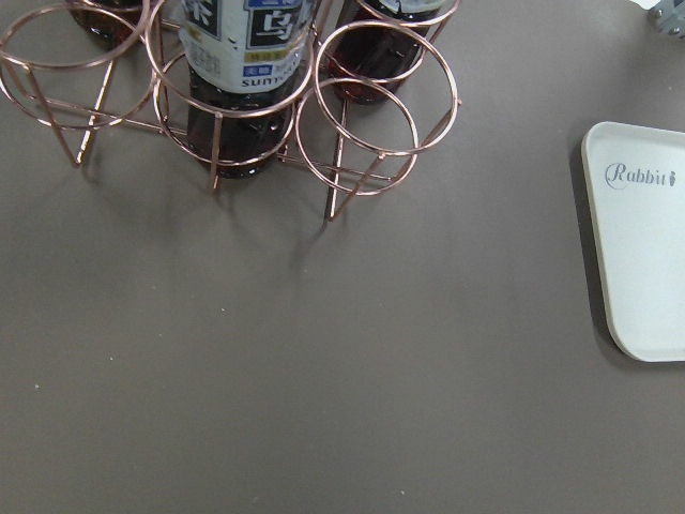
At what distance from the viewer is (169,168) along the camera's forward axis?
13.87 inches

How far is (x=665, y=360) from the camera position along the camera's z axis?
419 mm

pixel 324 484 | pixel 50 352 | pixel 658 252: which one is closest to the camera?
pixel 50 352

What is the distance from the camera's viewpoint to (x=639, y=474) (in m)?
0.40

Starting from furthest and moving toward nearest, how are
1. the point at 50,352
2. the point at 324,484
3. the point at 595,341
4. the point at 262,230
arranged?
the point at 595,341 → the point at 262,230 → the point at 324,484 → the point at 50,352

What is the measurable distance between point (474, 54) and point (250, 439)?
37.9 cm

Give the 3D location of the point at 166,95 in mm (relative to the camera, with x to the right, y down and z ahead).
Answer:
(-125, -117, 354)

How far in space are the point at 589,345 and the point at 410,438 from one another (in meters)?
0.18

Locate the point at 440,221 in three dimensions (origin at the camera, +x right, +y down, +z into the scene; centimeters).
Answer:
(7.9, -3.1, 40.3)

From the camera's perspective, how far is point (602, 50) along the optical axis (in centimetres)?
50.4

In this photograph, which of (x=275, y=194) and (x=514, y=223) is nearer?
(x=275, y=194)

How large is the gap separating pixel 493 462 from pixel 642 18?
490mm

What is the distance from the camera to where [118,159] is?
34.4 cm

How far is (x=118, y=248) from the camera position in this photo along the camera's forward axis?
32.9 centimetres

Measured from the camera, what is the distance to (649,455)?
15.93 inches

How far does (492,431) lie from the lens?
1.221 ft

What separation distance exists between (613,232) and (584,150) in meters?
0.08

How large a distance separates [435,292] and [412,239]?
0.149 feet

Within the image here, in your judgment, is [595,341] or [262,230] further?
[595,341]

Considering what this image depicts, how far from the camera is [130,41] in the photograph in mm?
245

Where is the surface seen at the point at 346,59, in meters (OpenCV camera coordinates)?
(0.002, -0.144, 0.358)

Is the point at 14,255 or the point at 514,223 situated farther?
the point at 514,223

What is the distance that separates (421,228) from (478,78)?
0.16 metres
